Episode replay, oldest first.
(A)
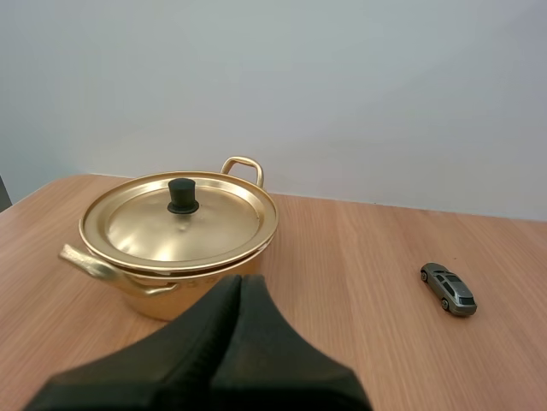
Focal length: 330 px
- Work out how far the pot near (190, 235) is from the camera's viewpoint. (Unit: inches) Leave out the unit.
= 10.3
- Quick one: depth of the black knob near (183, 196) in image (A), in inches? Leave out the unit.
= 11.0
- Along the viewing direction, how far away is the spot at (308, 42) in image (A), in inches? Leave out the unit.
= 15.8
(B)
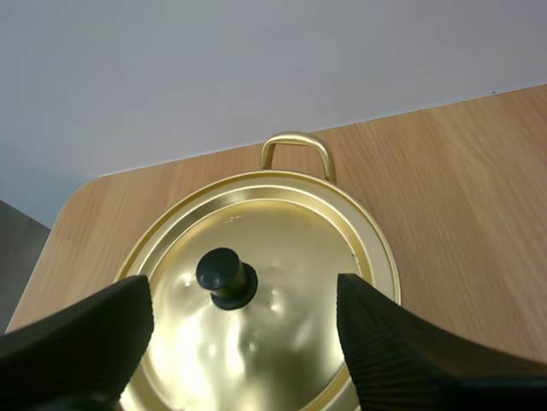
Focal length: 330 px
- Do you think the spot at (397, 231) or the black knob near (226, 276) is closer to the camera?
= black knob near (226, 276)
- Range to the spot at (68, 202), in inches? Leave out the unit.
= 15.5
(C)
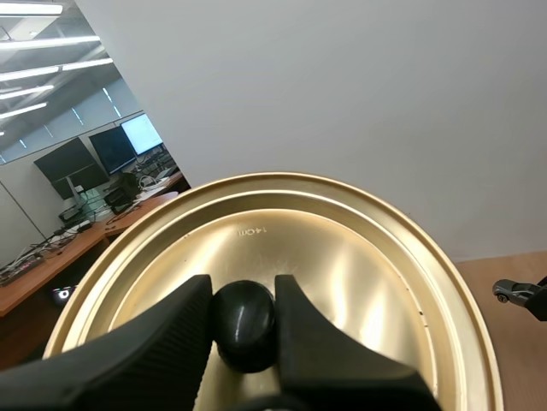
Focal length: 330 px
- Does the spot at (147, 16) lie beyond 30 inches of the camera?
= no
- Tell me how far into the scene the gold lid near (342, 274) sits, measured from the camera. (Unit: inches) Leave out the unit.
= 6.0
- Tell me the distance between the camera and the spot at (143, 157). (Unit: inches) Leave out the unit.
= 133.8
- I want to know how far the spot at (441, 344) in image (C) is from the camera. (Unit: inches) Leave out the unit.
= 4.8
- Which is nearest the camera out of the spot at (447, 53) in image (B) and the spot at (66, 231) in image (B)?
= spot at (447, 53) in image (B)
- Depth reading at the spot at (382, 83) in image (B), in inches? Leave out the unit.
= 12.2
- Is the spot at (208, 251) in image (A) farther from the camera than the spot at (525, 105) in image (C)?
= no
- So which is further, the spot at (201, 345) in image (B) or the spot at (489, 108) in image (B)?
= spot at (489, 108) in image (B)
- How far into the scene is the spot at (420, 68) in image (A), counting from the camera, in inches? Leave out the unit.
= 16.0
